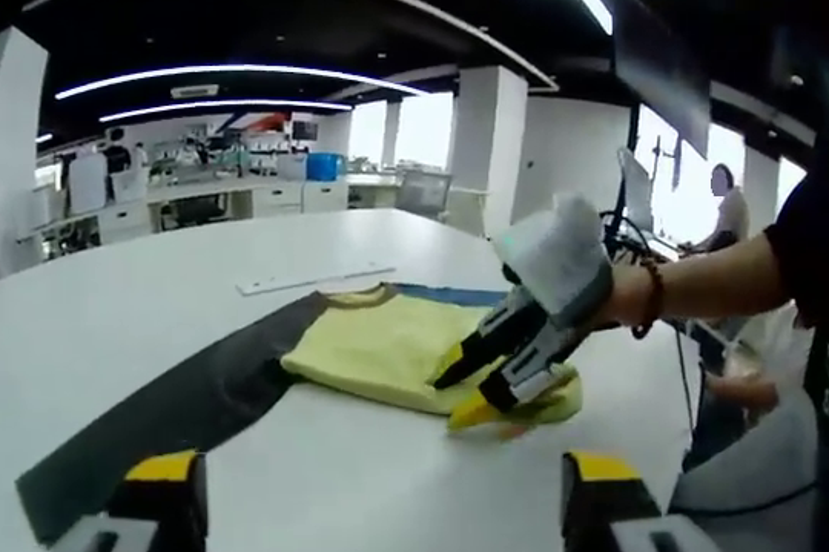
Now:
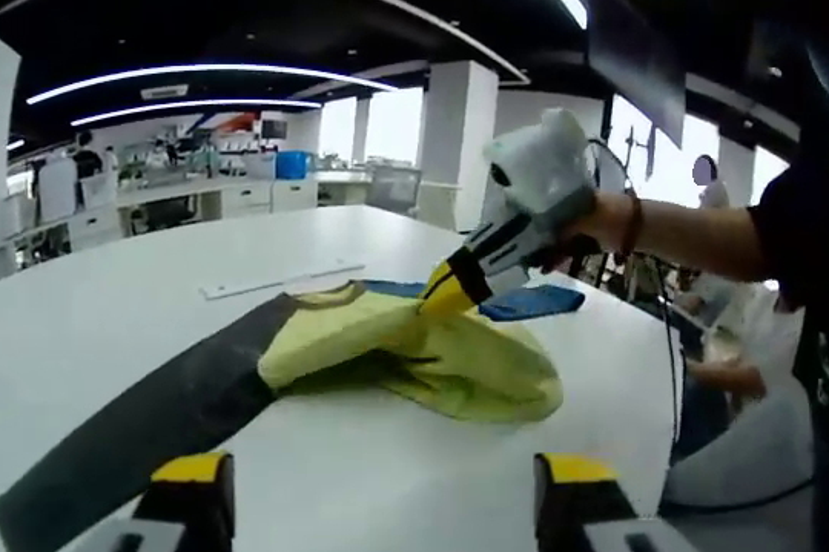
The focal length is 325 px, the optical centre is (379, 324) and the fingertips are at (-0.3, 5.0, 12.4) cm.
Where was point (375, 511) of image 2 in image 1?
[395, 502]
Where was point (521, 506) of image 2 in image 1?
[545, 505]
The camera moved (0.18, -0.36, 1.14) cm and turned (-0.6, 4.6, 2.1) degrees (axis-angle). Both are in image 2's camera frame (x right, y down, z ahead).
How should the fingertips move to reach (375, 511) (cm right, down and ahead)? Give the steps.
In image 1: (395, 502)
Lens distortion: too large to triangulate
Estimated depth ≈ 19.2 cm
Right of the camera ≈ -0.3 cm
Down from the camera ≈ 12.6 cm
Offset = (right, down, depth) − fingertips = (-0.3, 12.6, 19.2) − (-0.3, 5.0, 12.4) = (0.0, 7.6, 6.8) cm
Between the fingers? no
